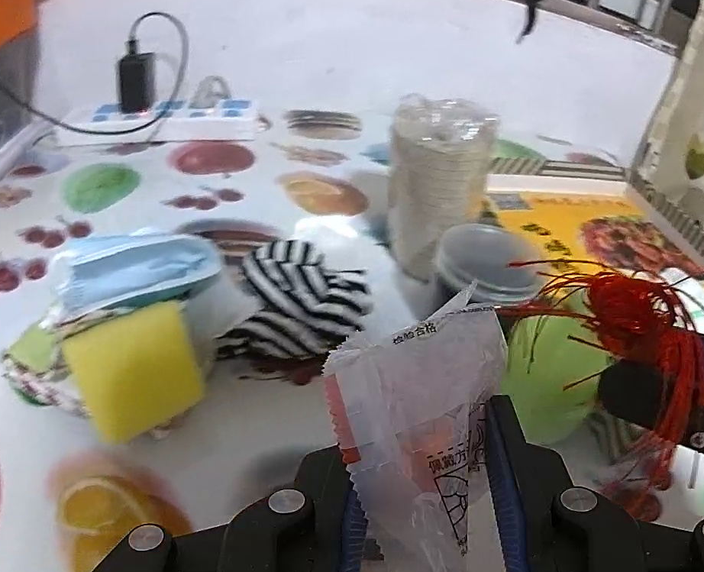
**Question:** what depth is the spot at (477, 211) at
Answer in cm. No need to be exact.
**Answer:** 32 centimetres

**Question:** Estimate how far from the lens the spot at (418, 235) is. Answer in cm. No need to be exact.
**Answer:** 32 centimetres

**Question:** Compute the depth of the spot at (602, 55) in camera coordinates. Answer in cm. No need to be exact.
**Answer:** 59 centimetres

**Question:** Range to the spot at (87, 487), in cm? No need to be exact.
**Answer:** 19 centimetres

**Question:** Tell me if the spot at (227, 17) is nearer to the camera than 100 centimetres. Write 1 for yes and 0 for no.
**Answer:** 1

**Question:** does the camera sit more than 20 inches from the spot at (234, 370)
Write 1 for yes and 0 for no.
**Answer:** 0

